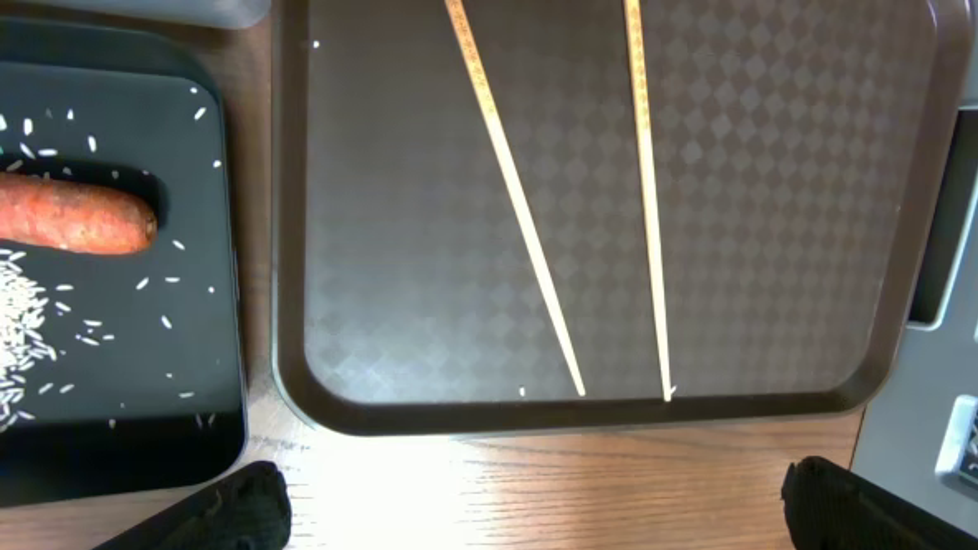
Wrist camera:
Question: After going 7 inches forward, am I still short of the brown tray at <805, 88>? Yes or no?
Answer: yes

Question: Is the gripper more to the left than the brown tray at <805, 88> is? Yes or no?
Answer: yes

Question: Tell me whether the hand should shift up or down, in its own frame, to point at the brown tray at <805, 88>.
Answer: up

